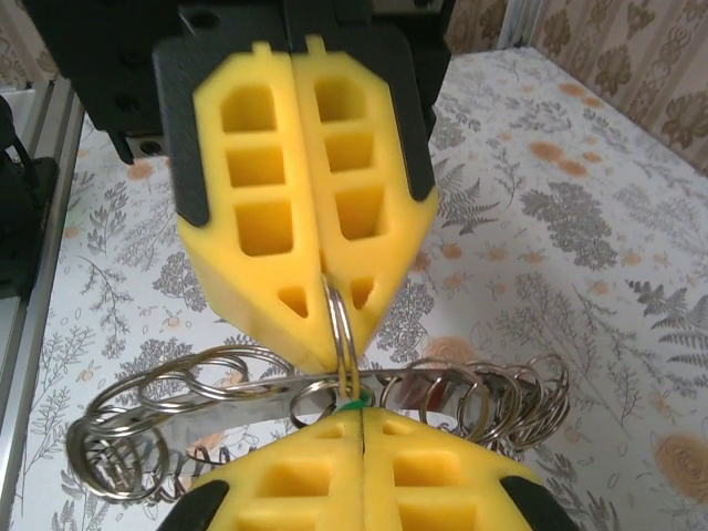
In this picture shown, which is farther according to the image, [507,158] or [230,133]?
[507,158]

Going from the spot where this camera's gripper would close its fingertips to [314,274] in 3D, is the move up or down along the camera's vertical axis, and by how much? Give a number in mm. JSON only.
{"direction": "up", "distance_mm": 34}

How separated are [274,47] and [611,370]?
0.353 meters

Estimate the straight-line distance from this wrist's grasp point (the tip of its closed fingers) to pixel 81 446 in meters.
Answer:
0.082

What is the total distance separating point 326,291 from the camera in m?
0.080

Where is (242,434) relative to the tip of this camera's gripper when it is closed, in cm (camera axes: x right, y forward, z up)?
(-8.1, 20.6, -8.2)

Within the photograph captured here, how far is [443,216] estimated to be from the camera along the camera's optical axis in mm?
449

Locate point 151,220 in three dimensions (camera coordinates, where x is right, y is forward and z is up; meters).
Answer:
(-0.210, 0.437, 0.045)

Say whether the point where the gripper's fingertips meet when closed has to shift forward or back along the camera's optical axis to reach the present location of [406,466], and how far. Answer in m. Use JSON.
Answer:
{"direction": "back", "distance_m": 0.023}

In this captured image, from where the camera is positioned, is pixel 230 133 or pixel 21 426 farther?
pixel 21 426

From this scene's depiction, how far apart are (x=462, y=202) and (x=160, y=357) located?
12.89 inches

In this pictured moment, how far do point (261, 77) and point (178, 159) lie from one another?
23 millimetres

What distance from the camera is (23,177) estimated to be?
1.401 ft

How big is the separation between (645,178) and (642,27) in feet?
0.788

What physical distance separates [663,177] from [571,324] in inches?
10.67

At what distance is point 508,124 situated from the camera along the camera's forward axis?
56.9 centimetres

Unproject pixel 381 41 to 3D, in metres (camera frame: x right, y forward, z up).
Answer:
(0.005, 0.092, 0.048)

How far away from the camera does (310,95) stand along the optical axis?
0.087 meters

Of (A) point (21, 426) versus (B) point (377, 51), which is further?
(A) point (21, 426)

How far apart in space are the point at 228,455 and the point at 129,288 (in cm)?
18.2

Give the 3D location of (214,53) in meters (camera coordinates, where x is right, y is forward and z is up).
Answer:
(-0.028, 0.084, 0.042)

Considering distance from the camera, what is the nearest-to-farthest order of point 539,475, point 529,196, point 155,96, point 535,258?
1. point 155,96
2. point 539,475
3. point 535,258
4. point 529,196

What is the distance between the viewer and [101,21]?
0.299ft

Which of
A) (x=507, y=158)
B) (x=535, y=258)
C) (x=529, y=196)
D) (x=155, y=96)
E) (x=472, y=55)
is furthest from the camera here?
(x=472, y=55)

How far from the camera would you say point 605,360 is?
342 mm

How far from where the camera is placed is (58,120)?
0.557 metres

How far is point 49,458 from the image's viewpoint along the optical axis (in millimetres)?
286
